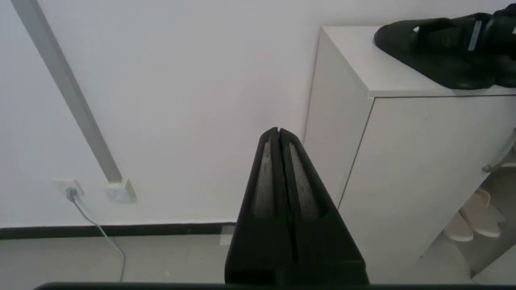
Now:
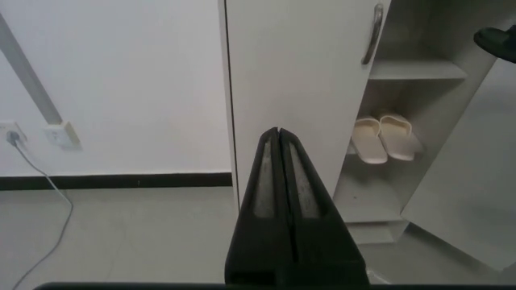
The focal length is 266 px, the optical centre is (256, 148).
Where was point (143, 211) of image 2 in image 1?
[198, 262]
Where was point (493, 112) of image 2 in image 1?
out of view
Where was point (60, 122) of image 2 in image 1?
[120, 179]
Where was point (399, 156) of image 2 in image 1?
[486, 233]
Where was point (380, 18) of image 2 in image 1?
out of view
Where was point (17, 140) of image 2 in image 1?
[75, 196]
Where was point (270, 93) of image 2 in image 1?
[388, 201]
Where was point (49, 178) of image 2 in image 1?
[100, 227]
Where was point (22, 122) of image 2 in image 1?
[81, 179]
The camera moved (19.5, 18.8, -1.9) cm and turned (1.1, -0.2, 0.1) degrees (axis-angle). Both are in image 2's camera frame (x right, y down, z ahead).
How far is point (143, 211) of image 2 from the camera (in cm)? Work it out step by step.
Match in image 1: (198, 262)
Lens distortion: small
Corrected for the turn = (198, 262) rotated by (-1.1, 0.2, -0.1) degrees = (199, 268)
Parallax in y = 268 - 211 = 57 px
Pixels from centre = 268 - 148 = 120 px
Depth = (focal length * move down - pixels from centre * move ahead) / parallax = (266 * 18.8 - 120 * (-1.9)) / 57 = (5000.8 - (-228)) / 57 = 5228.8 / 57 = 91.7 cm
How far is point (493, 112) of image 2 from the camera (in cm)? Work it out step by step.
Match in image 1: out of view, so can't triangulate
Estimated depth: about 48.4 cm
